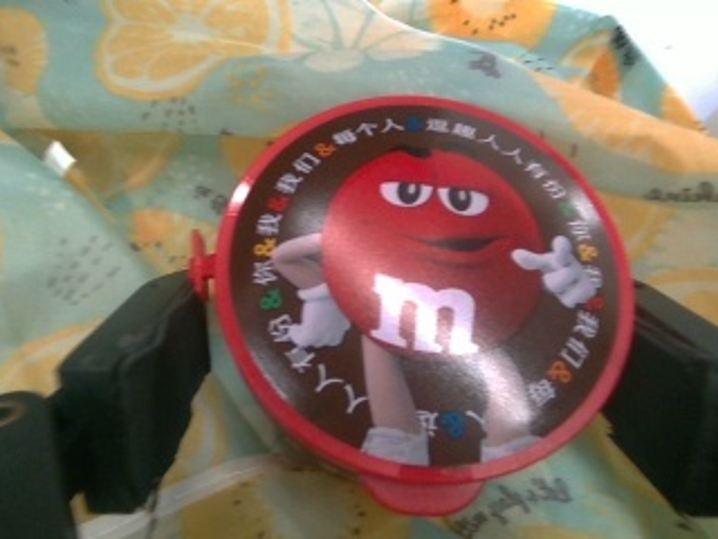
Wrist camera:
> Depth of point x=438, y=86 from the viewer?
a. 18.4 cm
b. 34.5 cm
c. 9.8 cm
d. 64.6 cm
c. 9.8 cm
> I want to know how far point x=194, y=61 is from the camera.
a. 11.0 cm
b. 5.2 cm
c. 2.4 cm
a. 11.0 cm
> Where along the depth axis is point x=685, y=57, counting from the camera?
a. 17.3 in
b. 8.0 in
b. 8.0 in
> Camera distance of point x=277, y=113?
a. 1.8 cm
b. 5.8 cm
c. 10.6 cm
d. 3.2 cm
c. 10.6 cm
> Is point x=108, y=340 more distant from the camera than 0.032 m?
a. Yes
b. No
a. Yes
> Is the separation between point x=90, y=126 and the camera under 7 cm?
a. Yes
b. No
b. No
